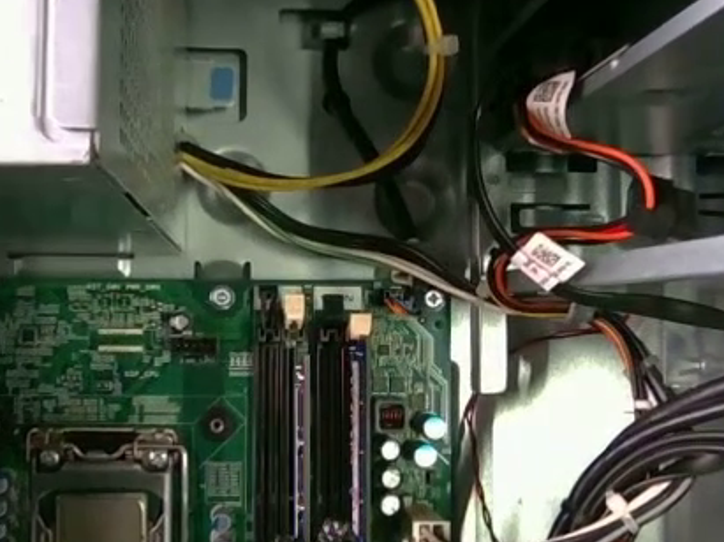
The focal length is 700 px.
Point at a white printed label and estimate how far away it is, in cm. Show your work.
Position in the image: (546, 104)
Edges: (548, 133), (552, 79)
Size in the image = √((552 − 548)² + (133 − 79)²) = 54 px
Physical size ≈ 1.4 cm
Distance from the camera = focal length × physical size ÷ size in the image = 700 × 1.4 ÷ 54 = 18.1 cm
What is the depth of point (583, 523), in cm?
19.5
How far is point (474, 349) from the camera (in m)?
0.25
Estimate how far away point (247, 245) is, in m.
0.25
